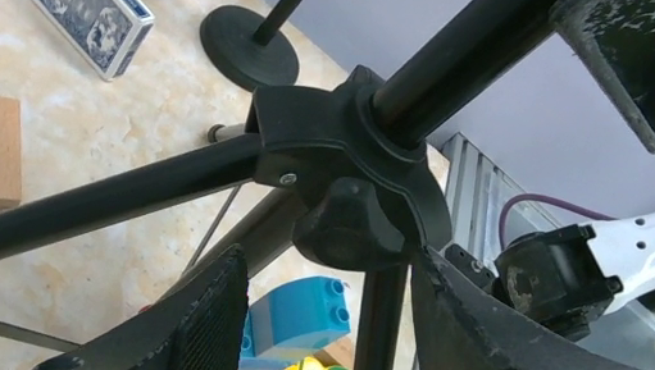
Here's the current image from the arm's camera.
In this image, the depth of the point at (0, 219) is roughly 15.4 cm.
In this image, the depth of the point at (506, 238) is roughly 69.6 cm.
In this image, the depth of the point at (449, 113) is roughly 14.5 cm.
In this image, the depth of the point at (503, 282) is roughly 46.9 cm.
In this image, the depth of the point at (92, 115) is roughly 41.3 cm.
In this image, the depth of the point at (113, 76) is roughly 43.7 cm.
